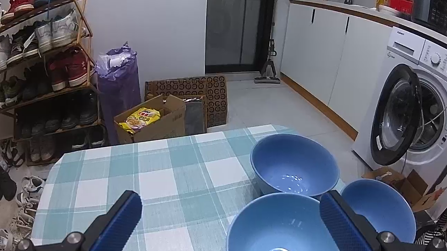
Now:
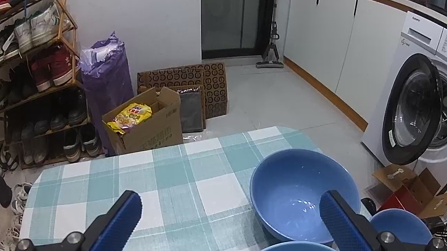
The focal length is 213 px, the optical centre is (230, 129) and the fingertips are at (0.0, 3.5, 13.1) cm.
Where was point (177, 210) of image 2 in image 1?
[189, 182]
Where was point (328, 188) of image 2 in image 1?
[320, 175]
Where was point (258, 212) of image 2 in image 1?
[259, 176]
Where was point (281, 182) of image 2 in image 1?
[277, 161]
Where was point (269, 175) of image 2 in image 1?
[267, 154]
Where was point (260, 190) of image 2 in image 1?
[260, 163]
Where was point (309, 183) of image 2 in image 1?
[301, 164]
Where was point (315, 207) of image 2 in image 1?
[306, 183]
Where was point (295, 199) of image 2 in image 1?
[290, 175]
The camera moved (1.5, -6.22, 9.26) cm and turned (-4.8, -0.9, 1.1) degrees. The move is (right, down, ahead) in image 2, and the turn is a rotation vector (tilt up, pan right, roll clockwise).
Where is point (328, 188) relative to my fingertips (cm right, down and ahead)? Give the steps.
In image 1: (320, 175)
Lens distortion: too large to triangulate
Depth by eye ≈ 32.3 cm
Right of the camera ≈ 16.5 cm
Down from the camera ≈ 10.0 cm
Offset = (right, down, depth) − fingertips = (16.5, 10.0, 32.3) − (0.0, 3.5, 13.1) = (16.5, 6.5, 19.2) cm
Would closing now pinch that exact spot? no
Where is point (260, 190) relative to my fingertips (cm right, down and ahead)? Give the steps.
In image 1: (260, 163)
Lens distortion: small
Without the rotation = (260, 163) rotated by (4.8, 0.9, -1.1) degrees = (264, 144)
Shift in y = 144 − 190 = -46 px
Pixels from centre = 144 − 129 = 15 px
Depth = (focal length × move down − pixels from centre × move ahead) / shift = (213 × (-6.22) − 15 × 9.26) / (-46) = (-1324.86 − 138.9) / (-46) = -1463.76 / (-46) = 31.8 cm
Right of the camera ≈ 4.6 cm
Down from the camera ≈ 9.4 cm
Offset = (right, down, depth) − fingertips = (4.6, 9.4, 31.8) − (0.0, 3.5, 13.1) = (4.6, 5.9, 18.7) cm
Would closing now pinch that exact spot? no
